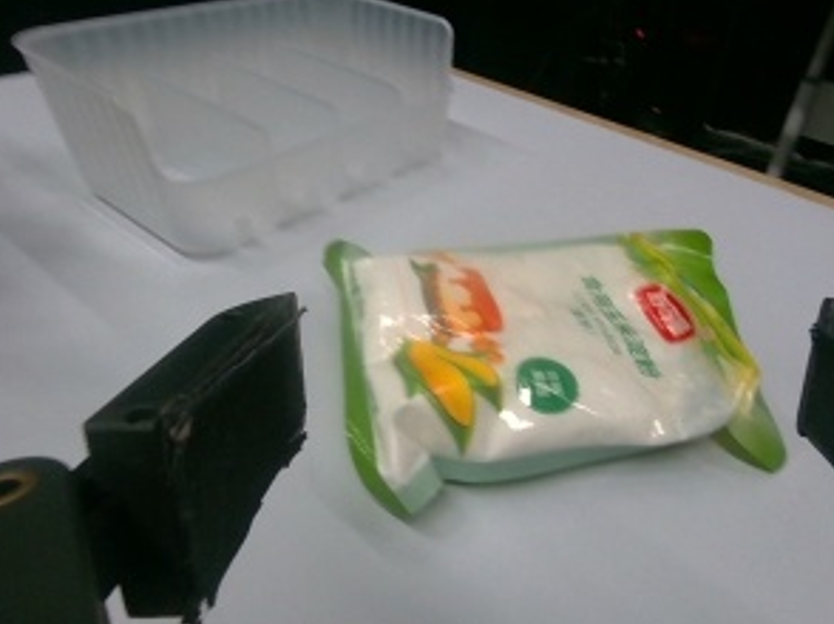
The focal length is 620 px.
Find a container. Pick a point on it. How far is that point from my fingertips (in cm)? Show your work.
Where the fingertips would meet: at (538, 336), depth ≈ 11.2 cm
Container: at (228, 75), depth ≈ 41.5 cm
Ahead = object depth − fingertip depth = 41.5 − 11.2 = 30.3 cm
Right of the fingertips ≈ -18.5 cm
Down from the fingertips ≈ -15.8 cm
Total distance = √(ahead² + right² + down²) = √(30.3² + (-18.5)² + (-15.8)²) = 38.9 cm
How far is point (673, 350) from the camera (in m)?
0.28
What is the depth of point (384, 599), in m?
0.20
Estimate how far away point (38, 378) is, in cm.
26.4
